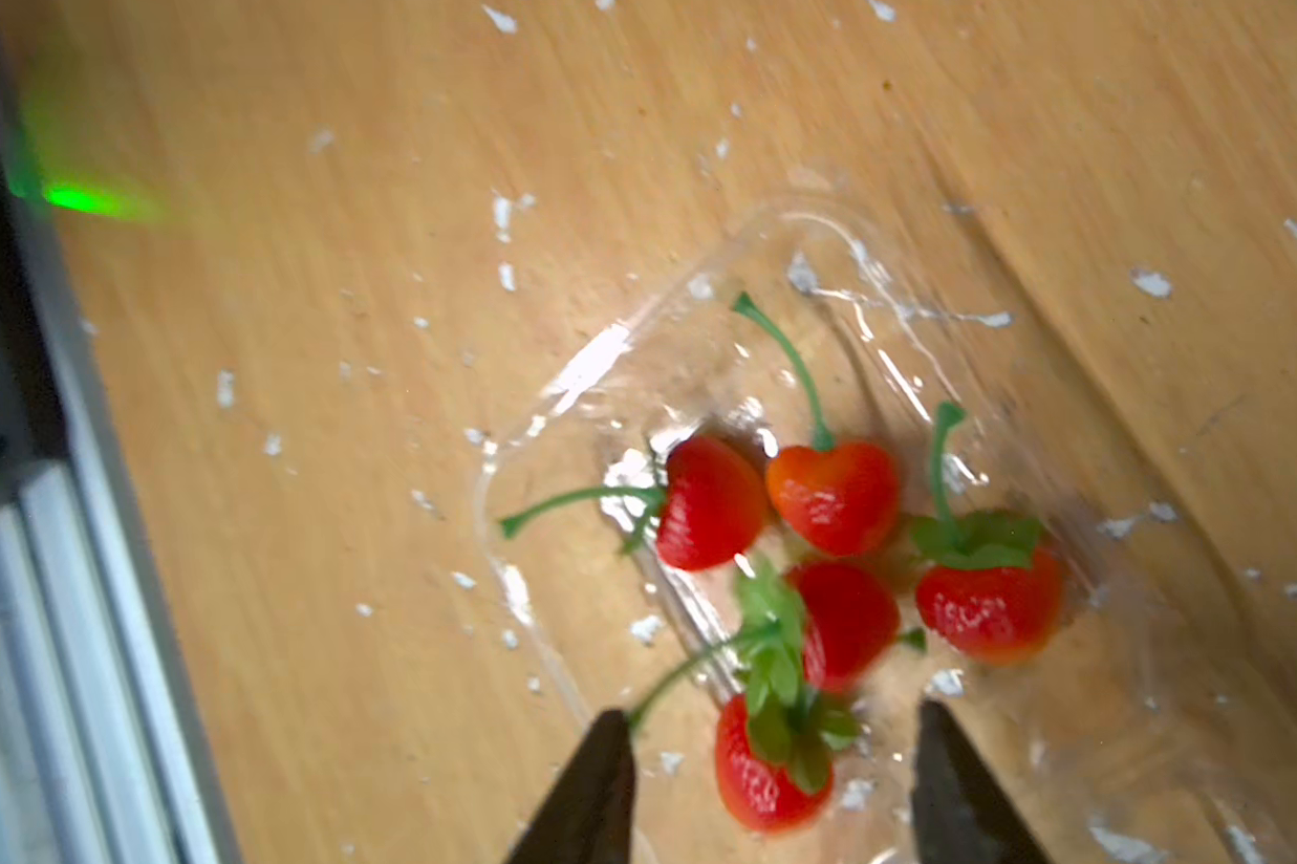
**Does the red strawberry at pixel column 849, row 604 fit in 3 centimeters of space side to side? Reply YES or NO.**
YES.

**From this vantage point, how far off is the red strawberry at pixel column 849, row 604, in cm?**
14.5

